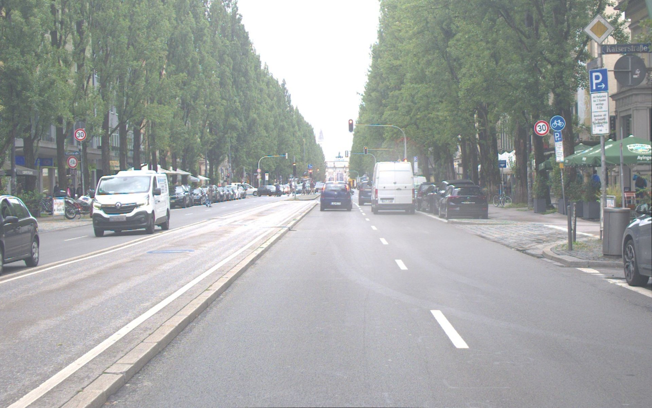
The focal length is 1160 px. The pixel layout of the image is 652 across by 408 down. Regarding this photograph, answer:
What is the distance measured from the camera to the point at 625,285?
56.1ft

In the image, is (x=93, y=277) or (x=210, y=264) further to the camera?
(x=210, y=264)

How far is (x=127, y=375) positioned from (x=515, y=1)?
41.7 meters

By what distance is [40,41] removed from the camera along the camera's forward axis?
54484mm

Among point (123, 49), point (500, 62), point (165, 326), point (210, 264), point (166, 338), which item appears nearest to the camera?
point (166, 338)

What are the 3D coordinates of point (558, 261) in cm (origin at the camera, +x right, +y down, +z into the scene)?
(440, 115, 2179)

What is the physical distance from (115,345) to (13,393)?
2.30 meters

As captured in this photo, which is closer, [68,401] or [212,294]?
[68,401]

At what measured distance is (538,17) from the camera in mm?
55887

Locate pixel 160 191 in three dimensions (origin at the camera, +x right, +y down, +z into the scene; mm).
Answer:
(-5209, -257, 37142)

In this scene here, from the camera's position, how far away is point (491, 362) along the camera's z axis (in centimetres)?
992

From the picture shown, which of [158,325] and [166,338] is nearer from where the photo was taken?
[166,338]

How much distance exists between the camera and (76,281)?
55.0 ft

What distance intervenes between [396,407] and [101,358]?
2.76 m

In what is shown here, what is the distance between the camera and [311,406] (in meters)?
7.94

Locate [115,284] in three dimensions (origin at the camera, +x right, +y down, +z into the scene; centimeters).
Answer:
(-290, 117, 1624)

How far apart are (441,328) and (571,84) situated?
37.7m

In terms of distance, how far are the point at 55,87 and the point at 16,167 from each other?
14.6ft

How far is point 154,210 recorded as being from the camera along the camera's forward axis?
36658 mm

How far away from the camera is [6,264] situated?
792 inches

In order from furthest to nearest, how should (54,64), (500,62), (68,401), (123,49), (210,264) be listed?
(123,49) → (54,64) → (500,62) → (210,264) → (68,401)

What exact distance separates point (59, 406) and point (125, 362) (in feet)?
5.95

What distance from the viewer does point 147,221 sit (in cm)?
3648
